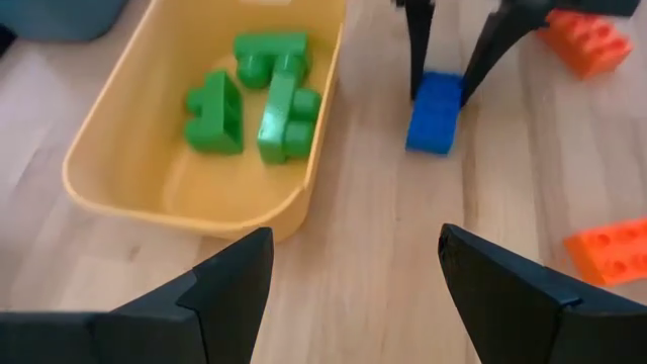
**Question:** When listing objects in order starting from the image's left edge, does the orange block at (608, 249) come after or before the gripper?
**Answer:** after

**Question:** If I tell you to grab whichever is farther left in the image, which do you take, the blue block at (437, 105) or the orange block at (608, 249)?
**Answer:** the blue block

